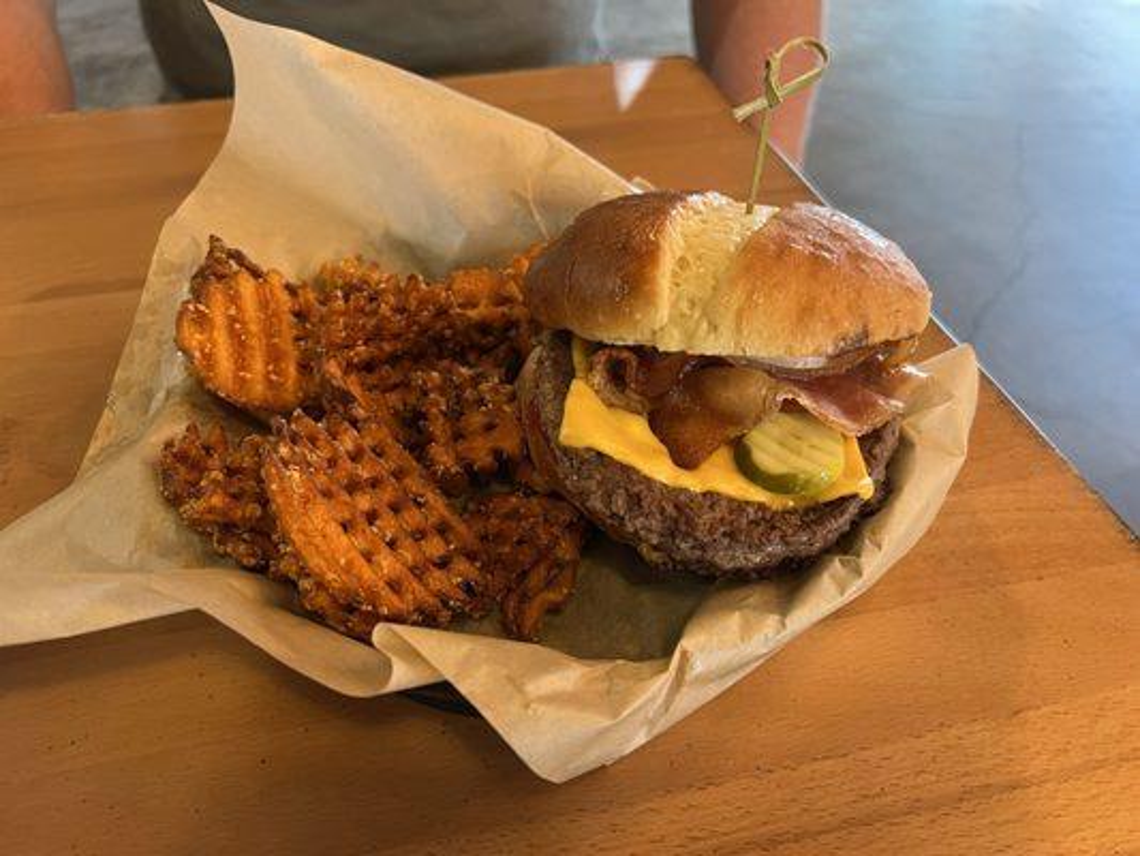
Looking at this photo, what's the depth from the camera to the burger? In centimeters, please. Approximately 46.4 centimeters
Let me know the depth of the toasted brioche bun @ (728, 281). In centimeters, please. Approximately 45.3 centimeters
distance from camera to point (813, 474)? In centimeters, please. Approximately 45.3 centimeters
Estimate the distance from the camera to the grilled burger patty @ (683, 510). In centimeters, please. Approximately 45.9 centimeters
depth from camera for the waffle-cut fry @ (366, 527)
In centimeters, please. Approximately 44.5 centimeters
